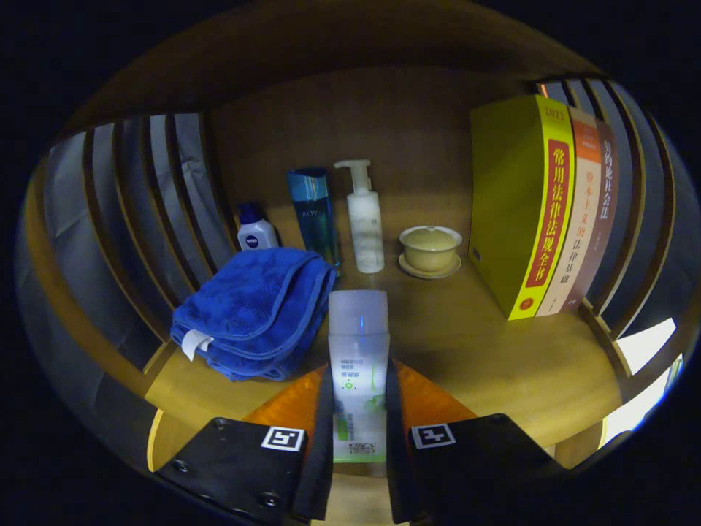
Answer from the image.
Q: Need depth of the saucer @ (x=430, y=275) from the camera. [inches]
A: 12.2 inches.
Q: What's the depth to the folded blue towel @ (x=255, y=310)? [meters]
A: 0.209 meters.
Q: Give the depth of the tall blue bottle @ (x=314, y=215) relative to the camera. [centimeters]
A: 30.3 centimeters.
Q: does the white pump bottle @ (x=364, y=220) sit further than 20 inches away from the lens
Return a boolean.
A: False
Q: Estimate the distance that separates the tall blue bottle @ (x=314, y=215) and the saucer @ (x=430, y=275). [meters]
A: 0.179 meters.
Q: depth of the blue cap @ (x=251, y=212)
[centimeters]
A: 34.3 centimeters.
